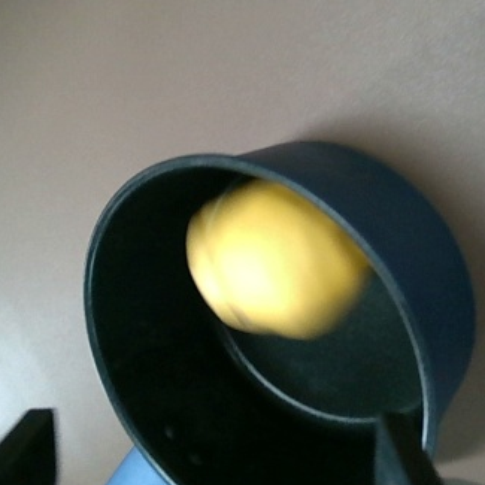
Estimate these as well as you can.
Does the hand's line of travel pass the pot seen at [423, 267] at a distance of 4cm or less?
No
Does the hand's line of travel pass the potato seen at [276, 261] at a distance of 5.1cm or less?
Yes
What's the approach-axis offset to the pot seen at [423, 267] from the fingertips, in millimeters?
61
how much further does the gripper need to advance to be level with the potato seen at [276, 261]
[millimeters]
76
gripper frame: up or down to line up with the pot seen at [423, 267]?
up
